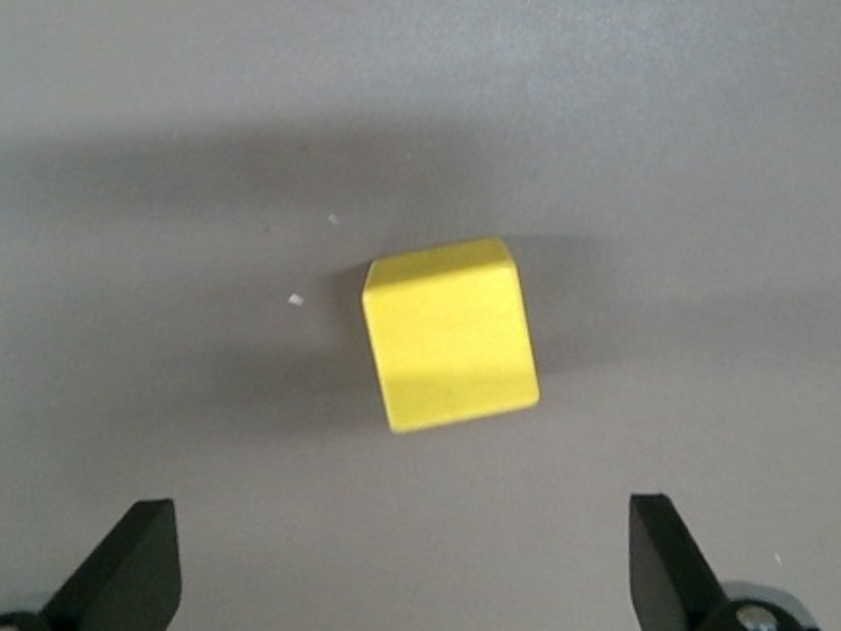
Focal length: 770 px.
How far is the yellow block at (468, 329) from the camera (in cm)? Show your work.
True size ≈ 5.0 cm
Edges: (373, 349), (525, 318)
Size in pixels = √((525 − 373)² + (349 − 318)²) = 155 px
Distance from the camera = focal length × true size ÷ size in pixels = 770 × 5.0 ÷ 155 = 24.8 cm
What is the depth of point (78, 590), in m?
0.116
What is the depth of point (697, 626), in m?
0.111
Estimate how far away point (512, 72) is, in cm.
27.5
